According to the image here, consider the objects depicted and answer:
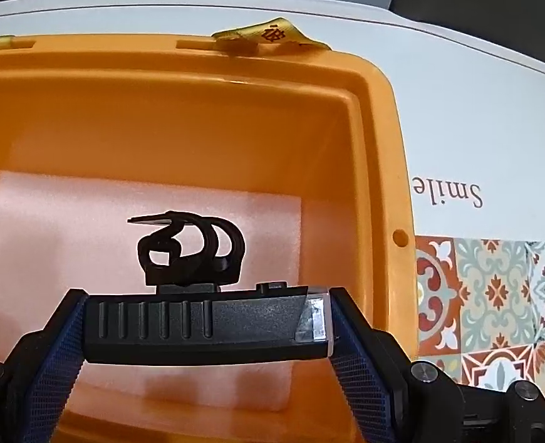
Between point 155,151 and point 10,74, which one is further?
point 155,151

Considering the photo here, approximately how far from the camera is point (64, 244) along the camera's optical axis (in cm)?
25.6

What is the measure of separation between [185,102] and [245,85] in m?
0.04

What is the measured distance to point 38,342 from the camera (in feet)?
0.26

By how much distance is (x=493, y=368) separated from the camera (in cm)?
27.9

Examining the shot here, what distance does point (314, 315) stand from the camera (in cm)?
10.4

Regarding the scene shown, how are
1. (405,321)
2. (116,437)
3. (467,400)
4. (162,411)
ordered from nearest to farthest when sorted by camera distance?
1. (467,400)
2. (116,437)
3. (405,321)
4. (162,411)

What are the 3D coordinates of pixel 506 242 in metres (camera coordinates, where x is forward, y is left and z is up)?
(0.327, -0.230, -0.024)

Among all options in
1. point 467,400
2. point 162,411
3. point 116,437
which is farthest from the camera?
point 162,411

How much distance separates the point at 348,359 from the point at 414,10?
0.48m

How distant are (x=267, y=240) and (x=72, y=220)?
0.483ft

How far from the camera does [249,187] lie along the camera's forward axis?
0.28m

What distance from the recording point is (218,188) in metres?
0.28

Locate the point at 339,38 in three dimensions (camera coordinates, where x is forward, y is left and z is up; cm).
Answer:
(39.7, -8.2, 20.2)

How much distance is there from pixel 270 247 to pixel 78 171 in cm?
15.5

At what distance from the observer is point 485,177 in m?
0.35

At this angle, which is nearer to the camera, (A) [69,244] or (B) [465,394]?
(B) [465,394]

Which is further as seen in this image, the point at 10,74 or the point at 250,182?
the point at 250,182

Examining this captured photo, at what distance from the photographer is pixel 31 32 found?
349 millimetres

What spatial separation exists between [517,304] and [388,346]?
0.30m

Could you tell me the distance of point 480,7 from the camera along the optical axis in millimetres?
422

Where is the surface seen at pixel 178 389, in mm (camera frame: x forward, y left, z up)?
(234, 59, -112)

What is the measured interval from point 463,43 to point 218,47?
1.373 ft
